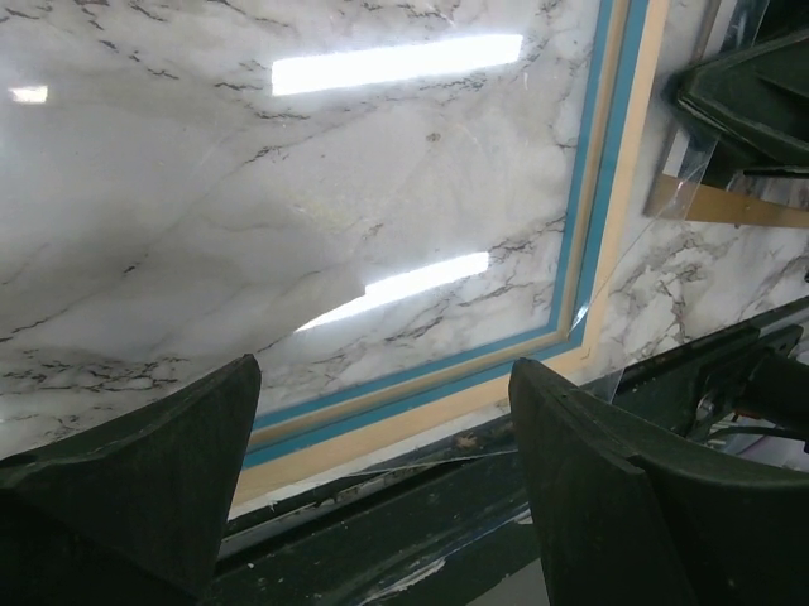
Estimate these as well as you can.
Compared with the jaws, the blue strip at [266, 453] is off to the left.
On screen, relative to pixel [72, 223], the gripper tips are lower.
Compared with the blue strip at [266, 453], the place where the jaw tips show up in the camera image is higher.
